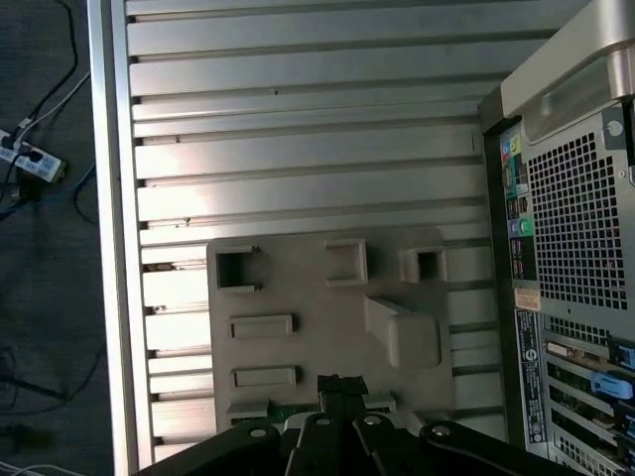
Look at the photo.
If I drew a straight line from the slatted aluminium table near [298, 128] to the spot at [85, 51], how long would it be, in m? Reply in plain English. The distance from the slatted aluminium table near [298, 128] to the spot at [85, 51] is 1.195 metres.
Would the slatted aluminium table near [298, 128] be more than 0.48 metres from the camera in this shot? No
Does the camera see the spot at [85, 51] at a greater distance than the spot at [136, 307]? Yes
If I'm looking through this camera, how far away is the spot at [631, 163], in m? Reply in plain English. The picture puts the spot at [631, 163] at a depth of 0.218 metres.
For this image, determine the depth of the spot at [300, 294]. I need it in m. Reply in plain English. Measured from the camera, the spot at [300, 294] is 0.357 metres away.
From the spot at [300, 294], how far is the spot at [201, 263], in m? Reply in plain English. Measured in 3D, the distance from the spot at [300, 294] to the spot at [201, 263] is 0.096 metres.
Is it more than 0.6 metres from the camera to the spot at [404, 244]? No
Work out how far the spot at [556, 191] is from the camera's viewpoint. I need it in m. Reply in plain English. The camera is separated from the spot at [556, 191] by 0.283 metres.
